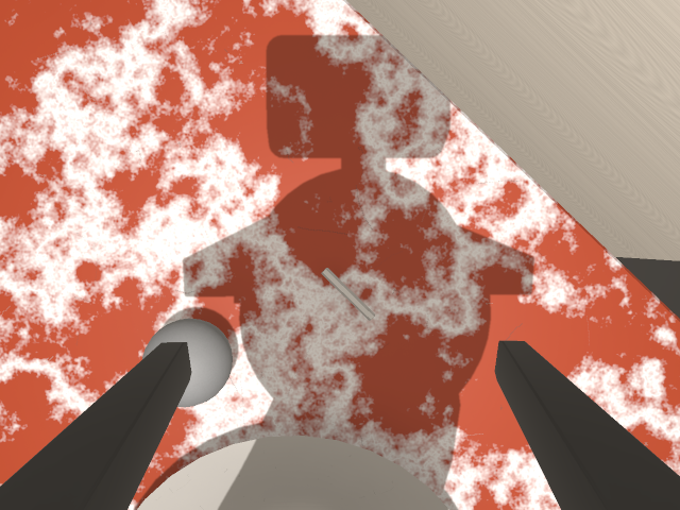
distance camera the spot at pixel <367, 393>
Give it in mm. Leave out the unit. 260
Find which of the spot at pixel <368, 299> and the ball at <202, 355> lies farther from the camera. spot at pixel <368, 299>
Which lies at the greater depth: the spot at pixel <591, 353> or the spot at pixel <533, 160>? spot at pixel <533, 160>
